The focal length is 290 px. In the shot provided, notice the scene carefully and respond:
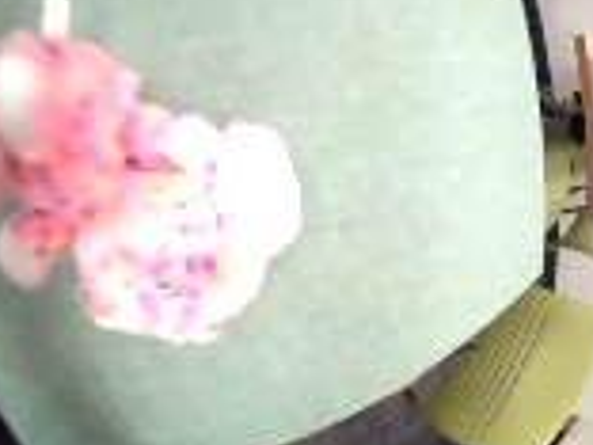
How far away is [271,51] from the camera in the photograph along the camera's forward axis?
0.15 meters

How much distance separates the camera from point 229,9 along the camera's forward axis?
13.5cm

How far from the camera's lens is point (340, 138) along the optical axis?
0.18 metres

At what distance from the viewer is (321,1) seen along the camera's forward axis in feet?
0.49

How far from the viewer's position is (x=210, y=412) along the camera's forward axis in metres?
0.19

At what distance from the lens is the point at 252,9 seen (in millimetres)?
139
